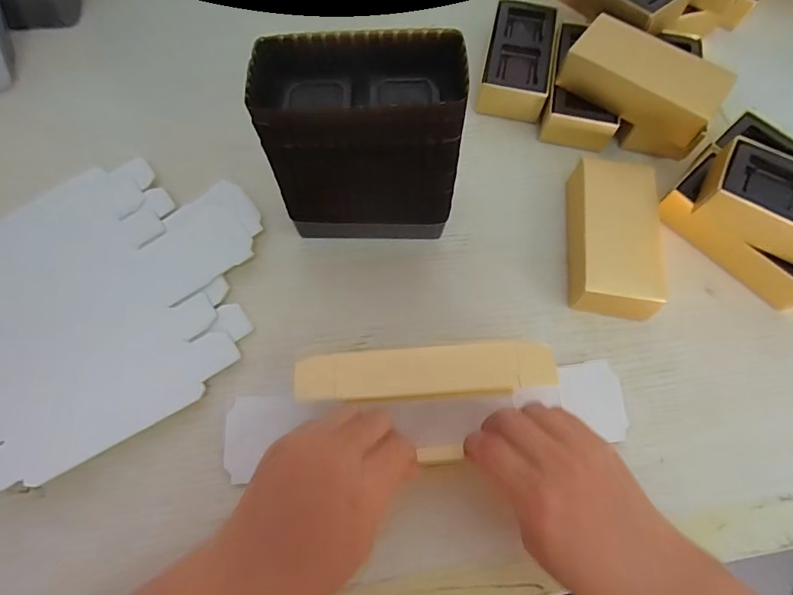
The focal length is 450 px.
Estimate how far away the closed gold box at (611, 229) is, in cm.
32.6
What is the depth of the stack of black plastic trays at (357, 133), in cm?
29.4
